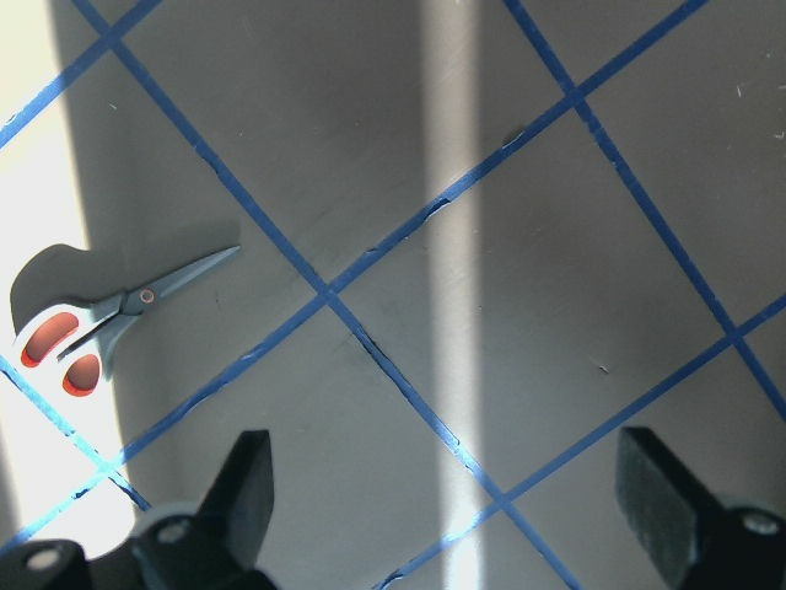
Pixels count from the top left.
How far does the hand need to go straight ahead to be even with the scissors in mm? Roughly is fine.
about 266mm
does the gripper need to shift right to line up with the scissors
no
